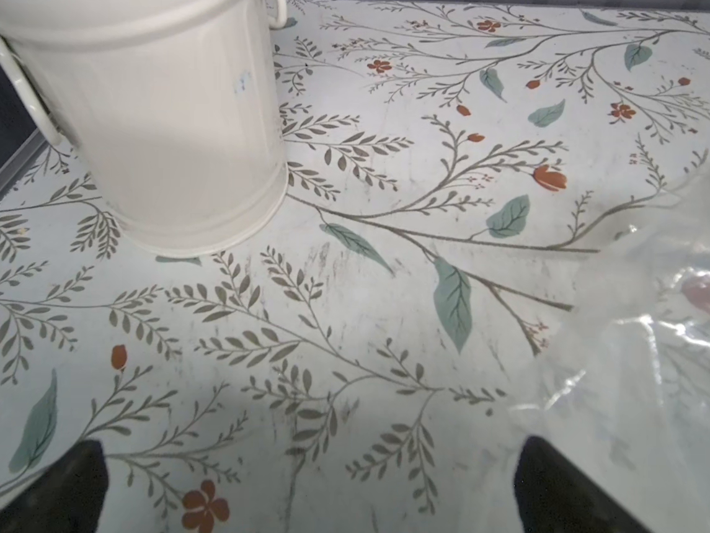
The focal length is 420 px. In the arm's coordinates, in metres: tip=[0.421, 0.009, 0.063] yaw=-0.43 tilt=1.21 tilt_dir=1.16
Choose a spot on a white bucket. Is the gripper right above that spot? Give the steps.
White bucket: pixel (141, 41)
Going straight down, the gripper lands at: (318, 506)
Gap right in the image ≈ -0.045 m
Gap up in the image ≈ 0.091 m
Image right, in the arm's axes = (cos(yaw), sin(yaw)) = (cos(-0.43), sin(-0.43)) = (0.909, -0.417)
Image up, in the arm's axes = (-sin(yaw), cos(yaw)) = (0.417, 0.909)
Move = gap right × image right + gap up × image up = -0.045 × (0.909, -0.417) + 0.091 × (0.417, 0.909) = (-0.003, 0.101) m
New position = tip + move = (0.421, 0.009) + (-0.003, 0.101) = (0.418, 0.110) m
Length of the move = √((-0.003)² + 0.101²) = 0.101 m
Lined up (within 0.02 m)? 0.101 ≥ 0.02, so no
